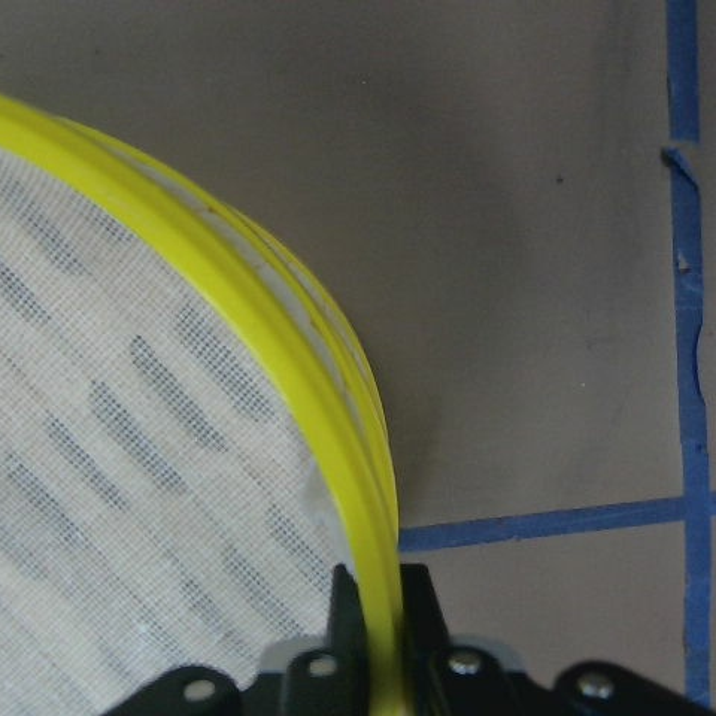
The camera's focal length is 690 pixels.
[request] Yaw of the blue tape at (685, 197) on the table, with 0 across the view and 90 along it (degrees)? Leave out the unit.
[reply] 82
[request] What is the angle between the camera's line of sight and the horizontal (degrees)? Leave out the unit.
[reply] 78
